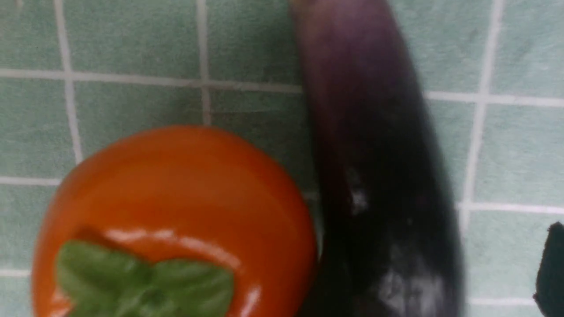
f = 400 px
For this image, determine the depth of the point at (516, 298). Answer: Approx. 15.5 cm
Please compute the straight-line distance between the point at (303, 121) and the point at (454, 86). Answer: Approx. 5.1 cm
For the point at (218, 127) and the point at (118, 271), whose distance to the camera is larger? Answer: The point at (218, 127)
